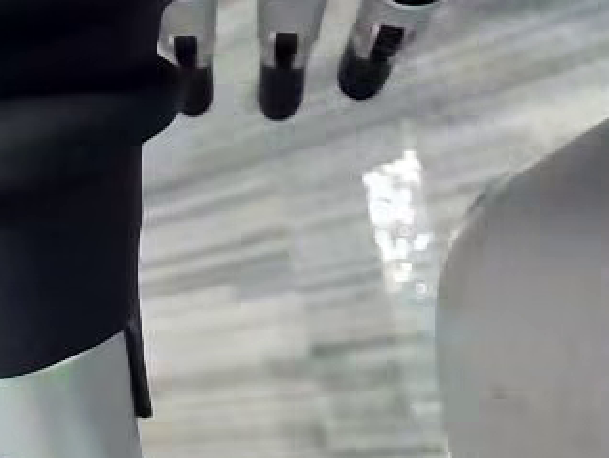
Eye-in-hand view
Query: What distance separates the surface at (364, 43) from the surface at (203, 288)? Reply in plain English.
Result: About 46.2 centimeters apart.
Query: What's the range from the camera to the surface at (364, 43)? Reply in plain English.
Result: The camera is 20.0 centimeters from the surface at (364, 43).
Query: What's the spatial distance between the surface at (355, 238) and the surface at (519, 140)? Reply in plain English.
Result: Approximately 16.1 centimeters.
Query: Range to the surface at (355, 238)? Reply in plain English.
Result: 57.0 centimeters from the camera.
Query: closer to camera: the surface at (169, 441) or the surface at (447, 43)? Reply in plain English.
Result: The surface at (447, 43), I think.
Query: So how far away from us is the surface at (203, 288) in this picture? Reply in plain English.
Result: Roughly 62.5 centimeters from the viewpoint.
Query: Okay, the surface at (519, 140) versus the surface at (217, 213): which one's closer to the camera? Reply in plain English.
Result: The surface at (519, 140), by the look of it.
